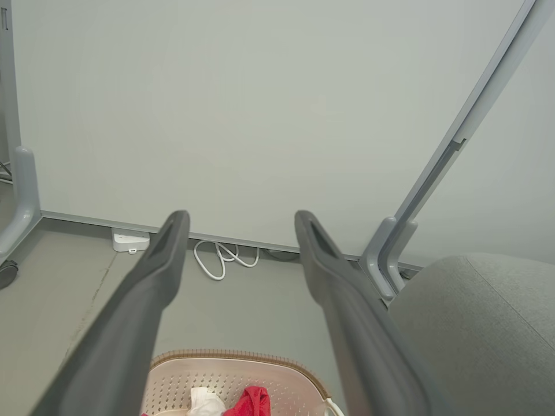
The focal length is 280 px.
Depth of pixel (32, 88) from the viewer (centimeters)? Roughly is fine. 50 centimeters
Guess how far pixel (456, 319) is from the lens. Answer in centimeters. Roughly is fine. 52 centimeters
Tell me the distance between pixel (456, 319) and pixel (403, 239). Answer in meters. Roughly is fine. 0.41 meters
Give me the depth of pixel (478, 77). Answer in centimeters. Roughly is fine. 66 centimeters
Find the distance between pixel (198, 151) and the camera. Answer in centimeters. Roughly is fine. 64 centimeters
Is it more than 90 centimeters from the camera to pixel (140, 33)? no
